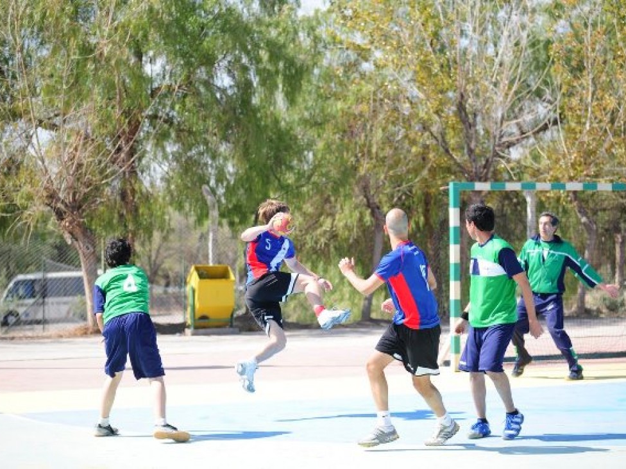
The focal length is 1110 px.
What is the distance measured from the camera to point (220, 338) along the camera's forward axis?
73.5 feet

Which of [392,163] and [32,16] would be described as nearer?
[32,16]

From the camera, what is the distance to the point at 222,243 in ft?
104

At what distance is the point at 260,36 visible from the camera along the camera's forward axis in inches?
1015

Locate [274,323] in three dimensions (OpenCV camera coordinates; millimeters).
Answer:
(-361, 840, 10470)

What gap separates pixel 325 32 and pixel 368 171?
3720 mm

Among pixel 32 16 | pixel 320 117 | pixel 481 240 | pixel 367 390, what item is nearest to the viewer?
pixel 481 240

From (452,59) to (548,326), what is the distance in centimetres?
1495

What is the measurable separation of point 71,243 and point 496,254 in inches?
673

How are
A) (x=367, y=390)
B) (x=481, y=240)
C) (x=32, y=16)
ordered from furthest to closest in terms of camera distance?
(x=32, y=16) > (x=367, y=390) > (x=481, y=240)

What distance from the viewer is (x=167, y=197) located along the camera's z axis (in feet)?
83.7

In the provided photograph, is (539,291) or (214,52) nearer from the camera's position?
(539,291)

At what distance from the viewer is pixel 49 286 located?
90.7ft

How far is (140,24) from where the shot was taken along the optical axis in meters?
23.8

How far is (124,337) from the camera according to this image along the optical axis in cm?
889

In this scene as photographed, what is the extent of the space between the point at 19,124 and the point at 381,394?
17.1 m

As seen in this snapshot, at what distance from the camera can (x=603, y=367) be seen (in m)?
14.8

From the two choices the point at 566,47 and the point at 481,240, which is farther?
the point at 566,47

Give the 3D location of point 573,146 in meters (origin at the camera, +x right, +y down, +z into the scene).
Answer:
(6.70, -2.27, 28.41)

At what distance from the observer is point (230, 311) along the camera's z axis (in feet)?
77.3

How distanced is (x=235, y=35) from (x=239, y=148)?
8.41 feet

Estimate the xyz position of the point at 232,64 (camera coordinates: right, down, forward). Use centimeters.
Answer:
(-184, -390, 2537)

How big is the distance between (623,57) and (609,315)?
22.4 ft
